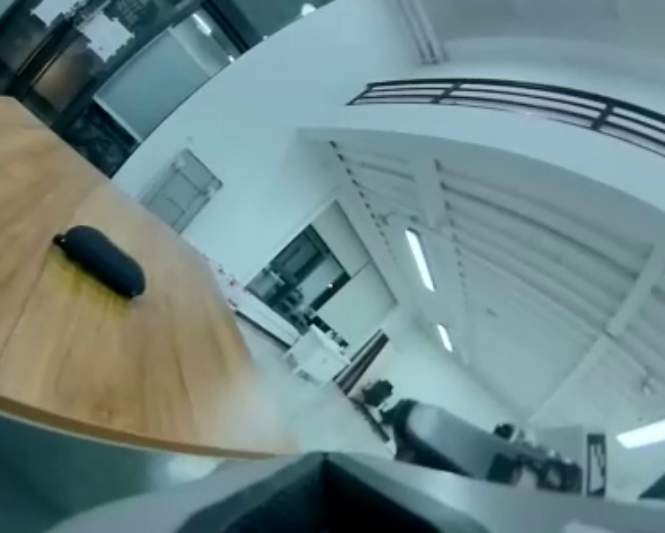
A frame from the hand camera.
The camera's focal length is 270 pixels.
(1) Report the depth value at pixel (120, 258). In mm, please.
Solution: Approximately 381 mm.
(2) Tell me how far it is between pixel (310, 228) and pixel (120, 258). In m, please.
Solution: It comes to 4.066 m.
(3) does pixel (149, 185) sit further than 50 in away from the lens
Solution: yes
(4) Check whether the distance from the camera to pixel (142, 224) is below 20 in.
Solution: no
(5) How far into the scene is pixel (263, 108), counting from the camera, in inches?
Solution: 118.5 in from the camera.
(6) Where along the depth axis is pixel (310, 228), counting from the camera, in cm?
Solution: 440.3 cm or so.
